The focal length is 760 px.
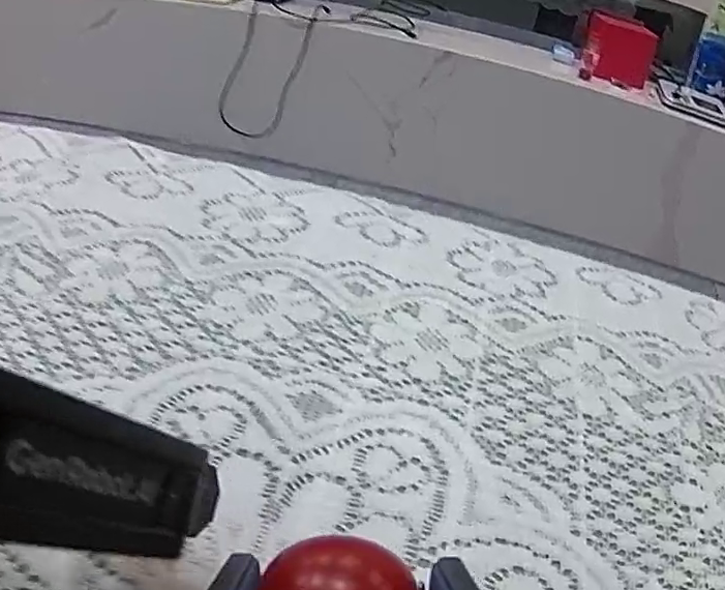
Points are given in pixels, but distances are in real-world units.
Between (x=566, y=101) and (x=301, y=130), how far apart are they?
0.520 meters

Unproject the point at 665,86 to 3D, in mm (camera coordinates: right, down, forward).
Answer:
(622, -444, 1484)

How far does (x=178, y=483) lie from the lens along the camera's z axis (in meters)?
0.115

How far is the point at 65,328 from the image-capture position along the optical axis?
12.31 inches

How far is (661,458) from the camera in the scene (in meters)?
0.303

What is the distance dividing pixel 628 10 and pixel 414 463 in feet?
5.105

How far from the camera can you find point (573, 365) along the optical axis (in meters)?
0.352

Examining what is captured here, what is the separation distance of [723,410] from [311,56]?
4.140 ft

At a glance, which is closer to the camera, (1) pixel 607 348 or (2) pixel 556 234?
(1) pixel 607 348

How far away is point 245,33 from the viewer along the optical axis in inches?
57.60

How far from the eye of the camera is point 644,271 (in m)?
1.463

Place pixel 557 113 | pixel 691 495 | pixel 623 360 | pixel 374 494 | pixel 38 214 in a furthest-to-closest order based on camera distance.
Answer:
pixel 557 113
pixel 38 214
pixel 623 360
pixel 691 495
pixel 374 494

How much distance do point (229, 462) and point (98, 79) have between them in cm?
150.3

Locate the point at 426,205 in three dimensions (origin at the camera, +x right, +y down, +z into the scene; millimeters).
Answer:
(126, -177, 1525)

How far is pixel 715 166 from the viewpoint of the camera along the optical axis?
4.505ft

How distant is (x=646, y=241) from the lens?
4.834ft

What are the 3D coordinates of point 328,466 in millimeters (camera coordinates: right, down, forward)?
(-12, 60, 269)

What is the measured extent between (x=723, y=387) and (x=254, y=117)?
1.308m

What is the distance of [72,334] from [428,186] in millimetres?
1266

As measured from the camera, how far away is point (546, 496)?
27.3 cm

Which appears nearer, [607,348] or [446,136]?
[607,348]

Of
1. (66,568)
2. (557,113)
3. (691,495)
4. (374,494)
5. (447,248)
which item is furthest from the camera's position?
(557,113)

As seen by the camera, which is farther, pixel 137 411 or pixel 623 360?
pixel 623 360
